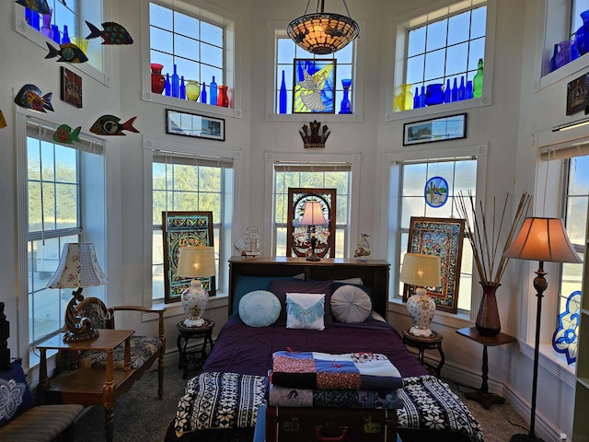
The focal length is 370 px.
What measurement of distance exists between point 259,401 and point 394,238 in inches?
109

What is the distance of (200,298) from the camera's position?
3646 mm

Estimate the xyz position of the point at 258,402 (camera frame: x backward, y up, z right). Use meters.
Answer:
(-2.11, -1.04, -0.21)

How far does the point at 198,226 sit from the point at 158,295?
0.86 meters

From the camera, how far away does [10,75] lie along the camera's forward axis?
2258mm

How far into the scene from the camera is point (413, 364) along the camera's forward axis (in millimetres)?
2689

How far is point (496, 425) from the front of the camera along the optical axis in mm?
2959

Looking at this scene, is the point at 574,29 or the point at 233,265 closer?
the point at 574,29

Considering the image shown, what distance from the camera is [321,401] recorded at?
1243 millimetres

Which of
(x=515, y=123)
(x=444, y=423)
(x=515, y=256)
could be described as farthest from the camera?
(x=515, y=123)

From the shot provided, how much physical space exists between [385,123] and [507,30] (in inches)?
55.9

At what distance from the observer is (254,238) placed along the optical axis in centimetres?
406

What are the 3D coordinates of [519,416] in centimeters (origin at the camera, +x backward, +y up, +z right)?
(-309, -164, 189)

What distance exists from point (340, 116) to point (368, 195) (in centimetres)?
100

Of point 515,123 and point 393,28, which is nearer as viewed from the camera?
point 515,123

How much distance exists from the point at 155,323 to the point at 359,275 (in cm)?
224

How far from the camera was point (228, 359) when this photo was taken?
2.69m

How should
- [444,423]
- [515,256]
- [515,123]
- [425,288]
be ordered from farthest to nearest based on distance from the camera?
[425,288] > [515,123] > [515,256] > [444,423]

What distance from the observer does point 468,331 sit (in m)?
3.32

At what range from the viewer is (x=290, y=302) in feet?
11.3

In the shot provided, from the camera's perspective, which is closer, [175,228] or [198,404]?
[198,404]

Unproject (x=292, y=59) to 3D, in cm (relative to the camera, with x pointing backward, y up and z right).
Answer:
(-451, 198, -3)

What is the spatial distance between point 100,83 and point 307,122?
2.20 metres
